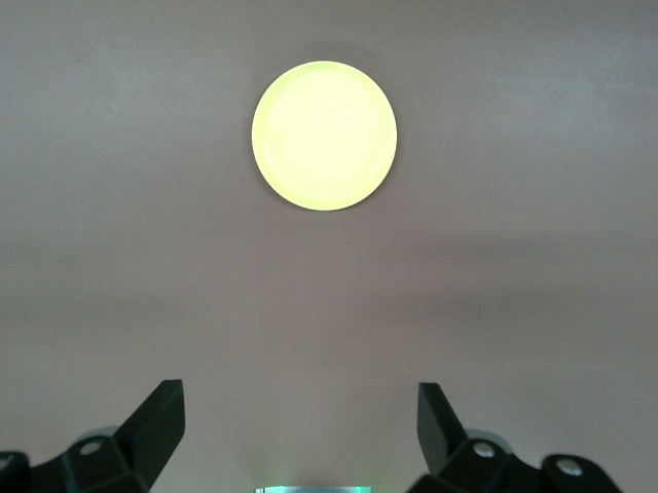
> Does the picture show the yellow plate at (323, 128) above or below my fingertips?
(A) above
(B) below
A
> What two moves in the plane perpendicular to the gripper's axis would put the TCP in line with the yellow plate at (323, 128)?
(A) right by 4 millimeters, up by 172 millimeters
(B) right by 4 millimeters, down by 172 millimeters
A
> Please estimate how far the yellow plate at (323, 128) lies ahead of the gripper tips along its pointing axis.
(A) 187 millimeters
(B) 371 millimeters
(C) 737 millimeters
B
